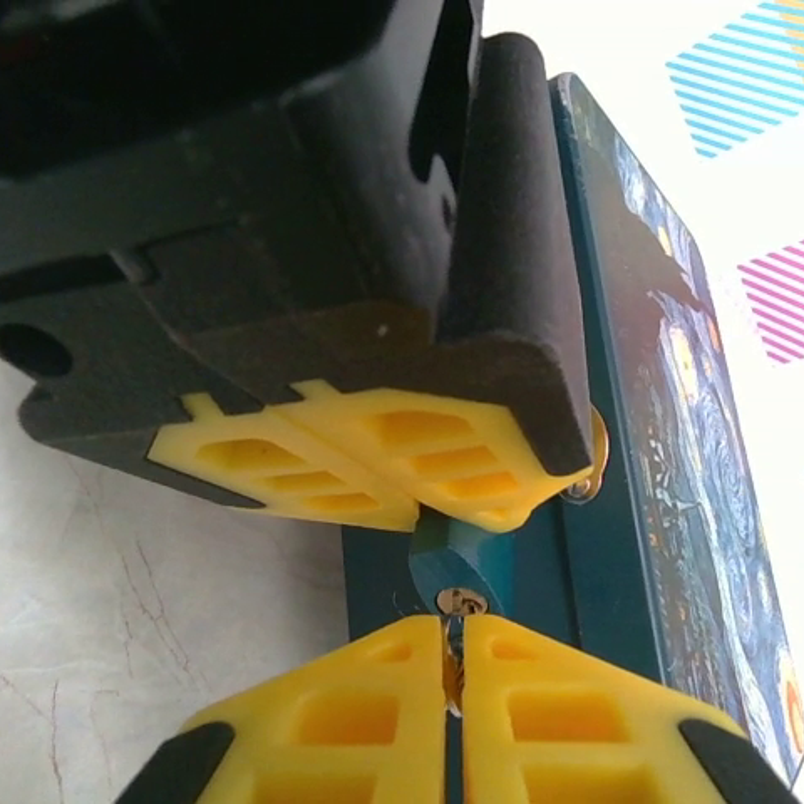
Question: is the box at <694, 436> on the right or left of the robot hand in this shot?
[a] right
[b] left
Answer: a

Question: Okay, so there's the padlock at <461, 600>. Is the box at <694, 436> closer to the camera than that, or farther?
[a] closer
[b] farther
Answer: b

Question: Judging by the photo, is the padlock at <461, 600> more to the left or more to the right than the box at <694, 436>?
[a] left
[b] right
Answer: a

